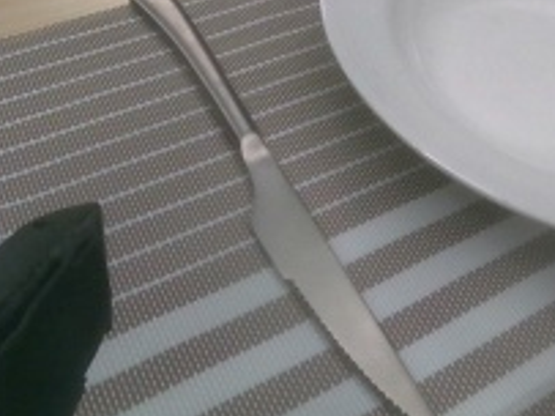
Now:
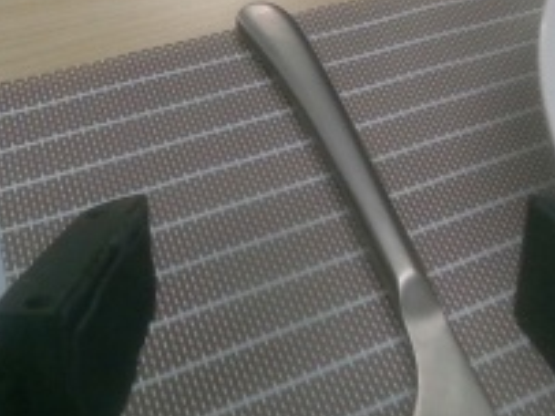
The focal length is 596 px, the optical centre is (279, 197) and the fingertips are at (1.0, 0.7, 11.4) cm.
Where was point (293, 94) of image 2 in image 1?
[172, 40]
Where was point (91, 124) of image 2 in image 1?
[28, 68]
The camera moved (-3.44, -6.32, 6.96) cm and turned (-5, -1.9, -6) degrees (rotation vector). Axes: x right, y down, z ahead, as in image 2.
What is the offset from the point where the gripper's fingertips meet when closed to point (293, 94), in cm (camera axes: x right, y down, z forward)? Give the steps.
In image 1: (172, 40)
Lens distortion: small
With the camera's turn undone = (172, 40) rotated by (5, 1.9, 6) degrees = (210, -26)
Parallax in y = -26 - 94 = -120 px
Pixels from centre = -26 - 197 = -223 px
Depth = (focal length * move down - pixels from centre * move ahead) / parallax = (596 * (-6.32) - (-223) * 6.96) / (-120) = (-3766.72 - (-1552.08)) / (-120) = -2214.64 / (-120) = 18.5 cm
Right of the camera = (x - centre x) * depth / focal length = (293 - 279) * 18.5 / 596 = 0.4 cm
Down from the camera = (y - centre y) * depth / focal length = (94 - 197) * 18.5 / 596 = -3.2 cm
From the fingertips = (right, down, depth) - fingertips = (0.4, -3.2, 18.5) - (1.0, 0.7, 11.4) = (-0.6, -3.9, 7.1) cm
Between the fingers? no
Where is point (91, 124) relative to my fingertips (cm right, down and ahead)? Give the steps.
In image 1: (28, 68)
Lens distortion: small
With the camera's turn undone = (28, 68) rotated by (5, 1.9, 6) degrees = (63, -11)
Parallax in y = -11 - 124 = -135 px
Pixels from centre = -11 - 197 = -208 px
Depth = (focal length * move down - pixels from centre * move ahead) / parallax = (596 * (-6.32) - (-208) * 6.96) / (-135) = (-3766.72 - (-1447.68)) / (-135) = -2319.04 / (-135) = 17.2 cm
Right of the camera = (x - centre x) * depth / focal length = (91 - 279) * 17.2 / 596 = -5.4 cm
Down from the camera = (y - centre y) * depth / focal length = (124 - 197) * 17.2 / 596 = -2.1 cm
From the fingertips = (right, down, depth) - fingertips = (-5.4, -2.1, 17.2) - (1.0, 0.7, 11.4) = (-6.4, -2.8, 5.8) cm
Between the fingers? no
